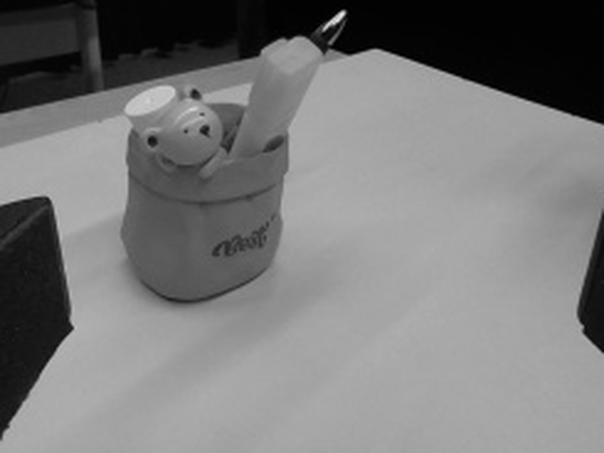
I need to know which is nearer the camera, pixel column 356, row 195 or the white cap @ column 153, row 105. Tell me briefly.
the white cap @ column 153, row 105
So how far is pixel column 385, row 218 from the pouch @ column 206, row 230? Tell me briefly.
Best guess: 0.155 m.
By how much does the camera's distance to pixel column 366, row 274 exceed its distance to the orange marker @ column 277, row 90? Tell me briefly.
Something like 0.091 m.
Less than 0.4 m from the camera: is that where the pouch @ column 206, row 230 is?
Yes.
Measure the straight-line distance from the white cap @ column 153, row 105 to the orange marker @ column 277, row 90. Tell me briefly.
Looks like 0.058 m.
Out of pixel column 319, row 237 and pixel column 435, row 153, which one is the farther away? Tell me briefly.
Pixel column 435, row 153 is further.
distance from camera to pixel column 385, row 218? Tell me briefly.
Roughly 0.364 m.
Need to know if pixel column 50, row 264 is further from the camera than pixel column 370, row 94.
No.
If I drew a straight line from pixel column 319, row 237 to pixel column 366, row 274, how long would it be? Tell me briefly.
Straight line: 0.042 m.
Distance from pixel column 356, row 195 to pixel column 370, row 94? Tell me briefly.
Around 0.214 m, point to point.
